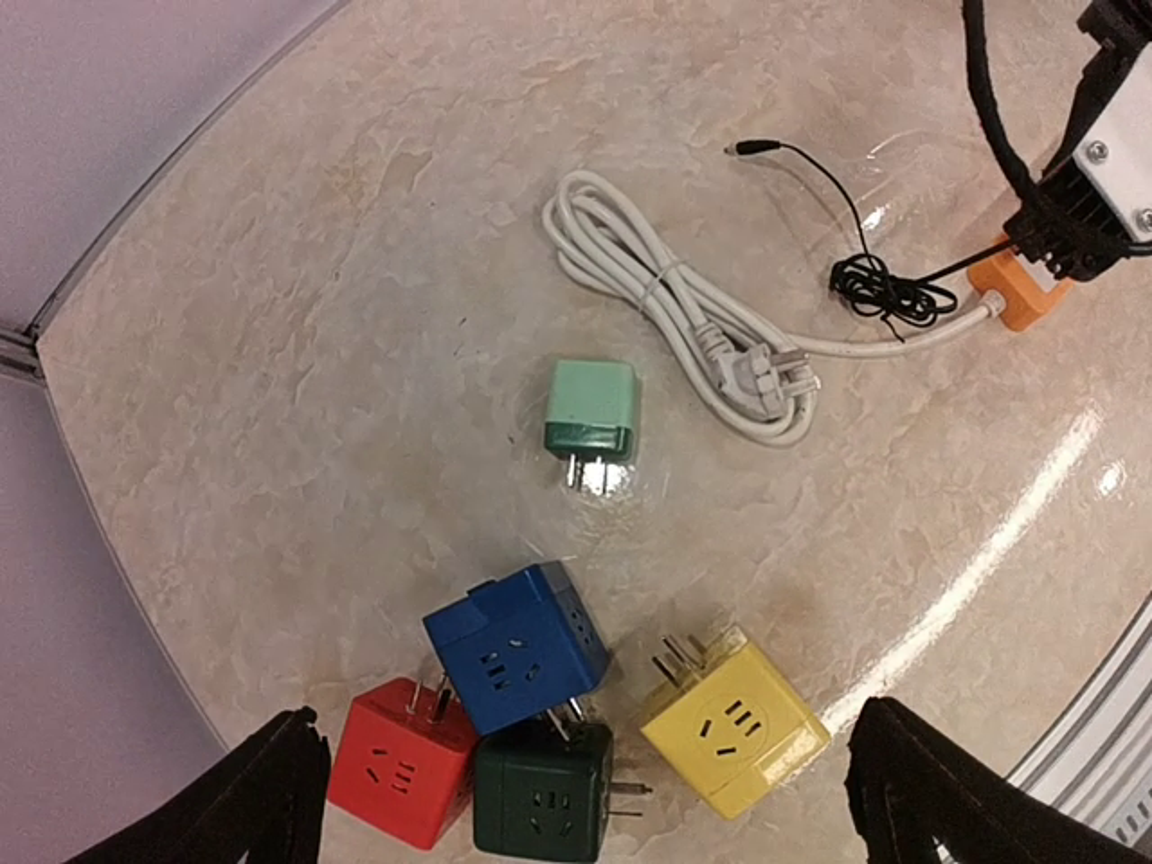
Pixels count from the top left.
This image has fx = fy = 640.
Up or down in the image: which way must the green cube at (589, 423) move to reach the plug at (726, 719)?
Down.

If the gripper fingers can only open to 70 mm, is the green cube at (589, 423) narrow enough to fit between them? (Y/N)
Y.

